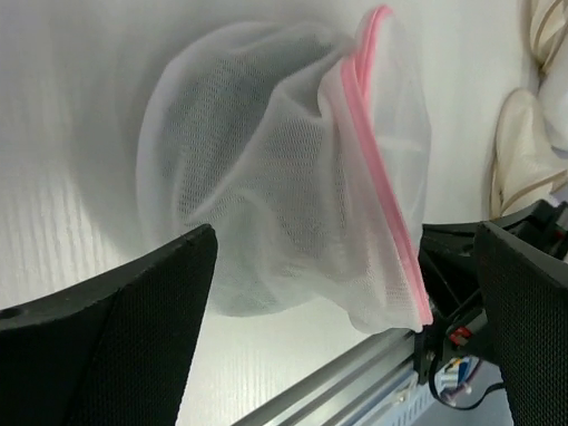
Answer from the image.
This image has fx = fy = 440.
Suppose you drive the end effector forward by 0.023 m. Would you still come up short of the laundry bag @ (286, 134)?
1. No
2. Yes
2.

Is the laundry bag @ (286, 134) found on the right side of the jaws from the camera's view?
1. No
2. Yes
1.

